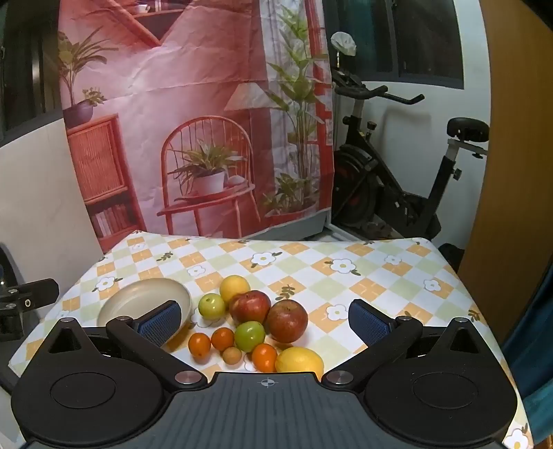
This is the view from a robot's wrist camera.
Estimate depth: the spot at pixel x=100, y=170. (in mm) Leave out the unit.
783
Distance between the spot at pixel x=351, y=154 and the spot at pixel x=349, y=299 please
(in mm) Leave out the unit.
1114
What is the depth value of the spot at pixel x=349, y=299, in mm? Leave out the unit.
446
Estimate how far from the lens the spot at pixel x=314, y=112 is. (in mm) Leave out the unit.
1174
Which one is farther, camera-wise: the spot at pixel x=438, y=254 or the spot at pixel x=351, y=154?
spot at pixel x=351, y=154
